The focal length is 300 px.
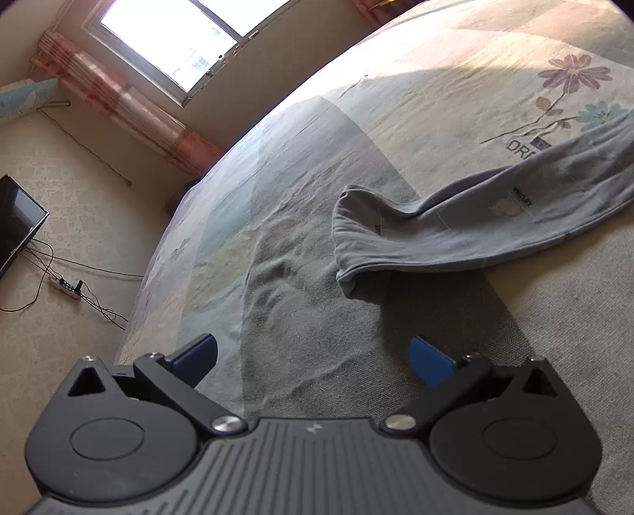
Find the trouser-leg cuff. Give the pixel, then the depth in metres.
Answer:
[358, 253], 0.190 metres

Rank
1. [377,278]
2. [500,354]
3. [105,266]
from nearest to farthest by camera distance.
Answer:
[500,354] < [377,278] < [105,266]

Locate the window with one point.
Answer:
(174, 35)

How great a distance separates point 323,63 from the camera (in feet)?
6.10

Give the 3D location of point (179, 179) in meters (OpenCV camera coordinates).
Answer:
(-1.152, -0.758, 2.271)

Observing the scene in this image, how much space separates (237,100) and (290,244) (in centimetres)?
215.4

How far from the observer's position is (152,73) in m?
1.77

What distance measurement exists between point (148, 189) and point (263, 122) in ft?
4.88

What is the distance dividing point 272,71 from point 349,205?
2.22 metres

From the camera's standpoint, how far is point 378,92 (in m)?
0.47

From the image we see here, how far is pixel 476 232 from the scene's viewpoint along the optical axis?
0.19m

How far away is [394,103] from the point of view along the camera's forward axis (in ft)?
1.31

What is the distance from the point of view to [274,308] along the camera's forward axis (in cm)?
31.0

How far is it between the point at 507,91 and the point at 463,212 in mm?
207

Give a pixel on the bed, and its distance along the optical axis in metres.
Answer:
(253, 221), 0.489 metres

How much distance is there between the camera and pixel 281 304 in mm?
305

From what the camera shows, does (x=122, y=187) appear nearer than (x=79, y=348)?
No

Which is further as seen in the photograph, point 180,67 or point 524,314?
point 180,67

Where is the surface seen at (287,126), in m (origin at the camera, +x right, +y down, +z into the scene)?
(-0.073, -0.399, 0.765)

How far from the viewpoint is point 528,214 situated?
0.544ft
